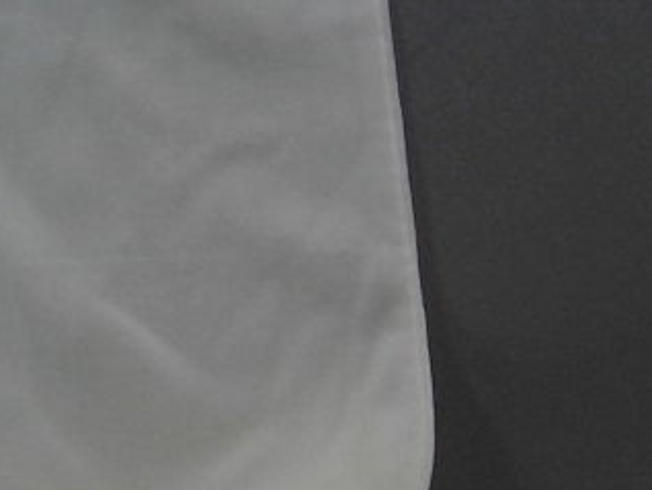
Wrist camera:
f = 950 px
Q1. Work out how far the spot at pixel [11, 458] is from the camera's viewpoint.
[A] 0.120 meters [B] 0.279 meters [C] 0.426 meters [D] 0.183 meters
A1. [D] 0.183 meters

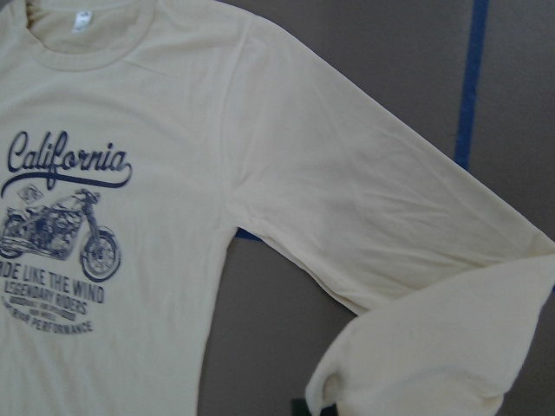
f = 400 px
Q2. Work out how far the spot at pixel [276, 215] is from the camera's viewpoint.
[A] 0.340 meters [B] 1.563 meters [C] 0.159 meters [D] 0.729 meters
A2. [A] 0.340 meters

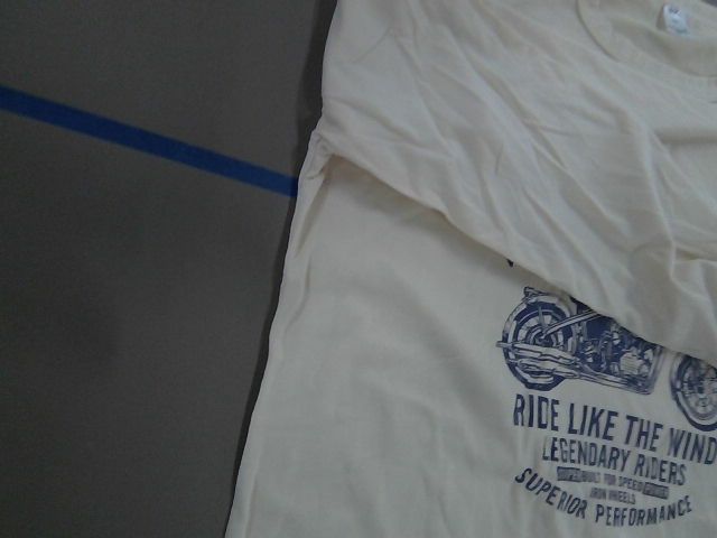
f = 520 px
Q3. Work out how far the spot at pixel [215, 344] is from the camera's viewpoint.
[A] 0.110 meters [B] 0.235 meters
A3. [B] 0.235 meters

